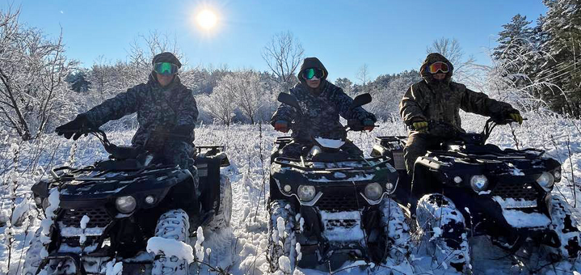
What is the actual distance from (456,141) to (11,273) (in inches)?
189

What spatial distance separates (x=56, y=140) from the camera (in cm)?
1084

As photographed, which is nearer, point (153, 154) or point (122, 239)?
point (122, 239)

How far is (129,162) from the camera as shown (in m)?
2.95

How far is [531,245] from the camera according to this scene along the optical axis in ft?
9.67

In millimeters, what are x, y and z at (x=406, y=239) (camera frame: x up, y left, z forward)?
(-840, -964, 2666)

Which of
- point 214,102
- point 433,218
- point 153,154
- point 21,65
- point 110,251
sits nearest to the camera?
point 110,251

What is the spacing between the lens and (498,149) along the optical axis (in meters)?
3.45

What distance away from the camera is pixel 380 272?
8.53 feet

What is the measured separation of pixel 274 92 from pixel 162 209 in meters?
47.8

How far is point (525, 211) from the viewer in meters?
2.90

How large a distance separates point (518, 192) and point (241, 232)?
307 cm

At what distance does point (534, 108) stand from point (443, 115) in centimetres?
1028

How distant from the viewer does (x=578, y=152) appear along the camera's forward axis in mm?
7555

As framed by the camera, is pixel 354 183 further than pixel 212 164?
No

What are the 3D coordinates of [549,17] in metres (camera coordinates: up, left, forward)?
(9.28, -20.00, 24.91)

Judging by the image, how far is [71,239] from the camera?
2.48 meters

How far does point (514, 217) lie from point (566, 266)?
0.50 metres

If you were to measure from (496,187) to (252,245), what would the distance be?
256 cm

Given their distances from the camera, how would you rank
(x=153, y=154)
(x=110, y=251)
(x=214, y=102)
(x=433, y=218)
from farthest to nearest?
(x=214, y=102) → (x=153, y=154) → (x=433, y=218) → (x=110, y=251)

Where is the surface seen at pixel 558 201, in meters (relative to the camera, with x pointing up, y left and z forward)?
(-0.59, -2.45, 2.94)

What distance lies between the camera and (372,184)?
2740 millimetres

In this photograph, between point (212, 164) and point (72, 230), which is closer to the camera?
point (72, 230)
